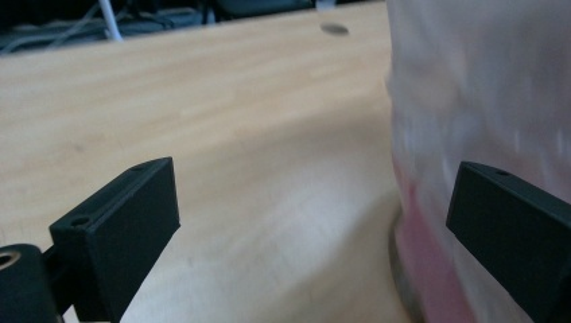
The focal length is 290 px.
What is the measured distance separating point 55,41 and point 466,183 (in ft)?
6.693

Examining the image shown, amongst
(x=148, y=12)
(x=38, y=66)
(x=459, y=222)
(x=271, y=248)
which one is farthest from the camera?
(x=148, y=12)

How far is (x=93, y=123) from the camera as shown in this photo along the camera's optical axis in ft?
0.919

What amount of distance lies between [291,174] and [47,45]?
1.864 m

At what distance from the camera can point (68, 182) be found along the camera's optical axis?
229mm

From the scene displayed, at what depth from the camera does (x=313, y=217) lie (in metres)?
0.230

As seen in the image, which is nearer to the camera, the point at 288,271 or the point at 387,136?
the point at 288,271

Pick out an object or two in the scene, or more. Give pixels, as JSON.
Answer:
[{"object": "bag", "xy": [473, 88]}]

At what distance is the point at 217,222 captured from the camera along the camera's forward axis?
218 mm

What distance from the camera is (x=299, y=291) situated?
18.9cm

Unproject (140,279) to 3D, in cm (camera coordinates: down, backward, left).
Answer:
(3.0, -7.5, 3.7)

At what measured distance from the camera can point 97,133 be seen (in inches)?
10.64

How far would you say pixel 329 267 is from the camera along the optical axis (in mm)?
202

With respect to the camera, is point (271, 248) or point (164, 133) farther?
point (164, 133)

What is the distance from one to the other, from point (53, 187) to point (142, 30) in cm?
184.7

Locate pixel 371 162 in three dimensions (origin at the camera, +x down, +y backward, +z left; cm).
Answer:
(0.0, -28.0, -8.2)

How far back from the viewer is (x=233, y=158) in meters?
0.266

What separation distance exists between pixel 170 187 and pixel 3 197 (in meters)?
0.214
